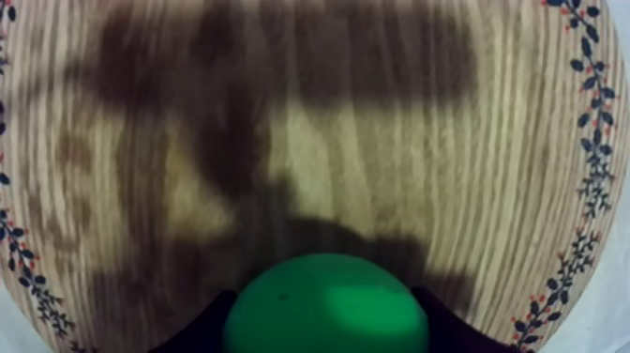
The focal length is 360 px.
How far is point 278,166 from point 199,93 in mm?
40

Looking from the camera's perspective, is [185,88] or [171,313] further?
[171,313]

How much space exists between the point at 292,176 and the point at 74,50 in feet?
0.35

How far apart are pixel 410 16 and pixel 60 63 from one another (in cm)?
14.2

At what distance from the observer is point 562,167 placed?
0.420 ft

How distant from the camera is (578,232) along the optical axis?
0.13 metres

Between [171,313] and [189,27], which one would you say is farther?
[171,313]

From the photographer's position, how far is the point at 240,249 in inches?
5.47

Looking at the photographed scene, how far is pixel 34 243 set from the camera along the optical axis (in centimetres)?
13.4

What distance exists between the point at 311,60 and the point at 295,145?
0.03 m

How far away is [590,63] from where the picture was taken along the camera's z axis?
0.12 m

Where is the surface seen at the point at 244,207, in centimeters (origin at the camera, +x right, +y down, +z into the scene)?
(-2.7, 1.0, 13.5)

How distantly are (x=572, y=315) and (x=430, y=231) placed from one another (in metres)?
0.11

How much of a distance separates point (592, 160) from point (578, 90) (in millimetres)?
31

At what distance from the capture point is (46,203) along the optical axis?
0.431 ft

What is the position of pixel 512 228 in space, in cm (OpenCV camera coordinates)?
(8.3, 2.0, 13.5)

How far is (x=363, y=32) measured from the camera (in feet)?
0.40

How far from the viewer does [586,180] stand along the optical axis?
12.8 centimetres

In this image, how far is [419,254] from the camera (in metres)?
0.14

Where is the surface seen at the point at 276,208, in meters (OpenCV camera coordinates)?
(-0.014, 0.011, 0.135)
